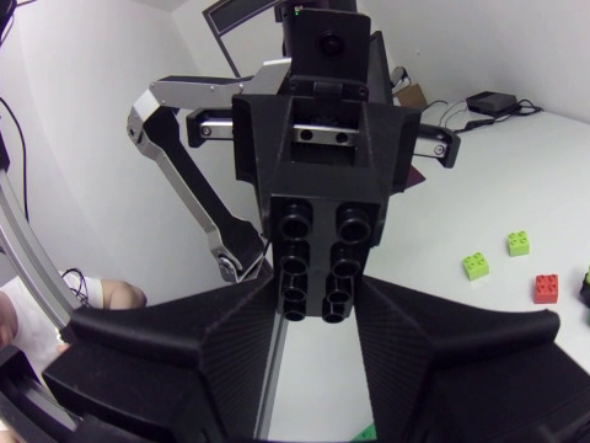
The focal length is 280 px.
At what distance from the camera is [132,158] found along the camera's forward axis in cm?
139.1

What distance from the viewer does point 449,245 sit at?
1.361 feet

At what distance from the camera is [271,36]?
90.34 inches

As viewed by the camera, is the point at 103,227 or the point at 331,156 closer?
the point at 331,156

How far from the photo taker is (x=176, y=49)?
2.14 metres

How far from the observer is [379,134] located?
0.356 ft

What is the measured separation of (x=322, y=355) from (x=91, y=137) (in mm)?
1478

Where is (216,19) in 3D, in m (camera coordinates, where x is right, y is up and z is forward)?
(-0.857, 2.045, 2.242)

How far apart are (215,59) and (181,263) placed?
6.827ft

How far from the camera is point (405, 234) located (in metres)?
0.51

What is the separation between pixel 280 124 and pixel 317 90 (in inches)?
1.92

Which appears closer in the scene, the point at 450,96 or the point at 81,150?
the point at 81,150

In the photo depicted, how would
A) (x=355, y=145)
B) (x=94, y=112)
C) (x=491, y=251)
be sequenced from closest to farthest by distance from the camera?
(x=355, y=145) < (x=491, y=251) < (x=94, y=112)

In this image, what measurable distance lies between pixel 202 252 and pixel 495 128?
66.66 inches

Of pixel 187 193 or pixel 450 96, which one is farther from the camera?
pixel 450 96

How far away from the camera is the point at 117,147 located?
1.29 m

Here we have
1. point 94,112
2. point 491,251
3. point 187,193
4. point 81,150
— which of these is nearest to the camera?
point 491,251

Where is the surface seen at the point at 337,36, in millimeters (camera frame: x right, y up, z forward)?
(22, 104, 132)

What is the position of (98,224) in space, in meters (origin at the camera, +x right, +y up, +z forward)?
(-0.910, -0.027, 1.063)

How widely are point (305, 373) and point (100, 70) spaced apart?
1889mm

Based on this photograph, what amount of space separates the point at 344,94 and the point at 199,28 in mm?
3047

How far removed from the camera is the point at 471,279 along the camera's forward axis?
326 millimetres

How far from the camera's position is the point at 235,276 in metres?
0.46
